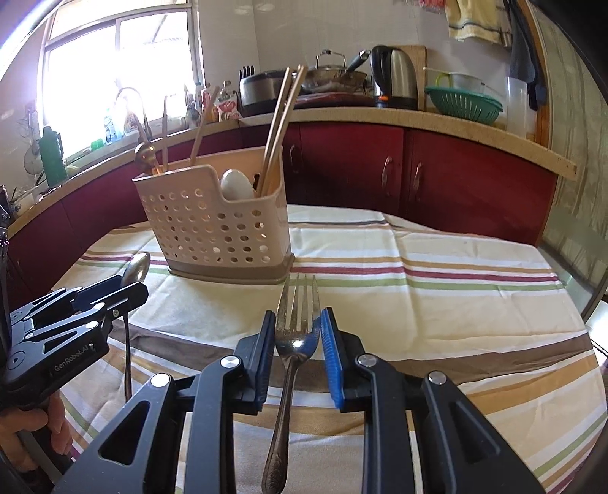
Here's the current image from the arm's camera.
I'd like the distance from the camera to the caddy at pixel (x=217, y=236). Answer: That's 241 millimeters.
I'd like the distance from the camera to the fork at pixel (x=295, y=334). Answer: That's 114 millimeters.
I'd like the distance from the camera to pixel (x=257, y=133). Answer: That's 805 millimeters.
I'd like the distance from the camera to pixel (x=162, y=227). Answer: That's 255 millimeters.
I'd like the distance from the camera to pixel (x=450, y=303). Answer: That's 212 millimeters.
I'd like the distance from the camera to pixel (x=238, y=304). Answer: That's 247 millimeters.
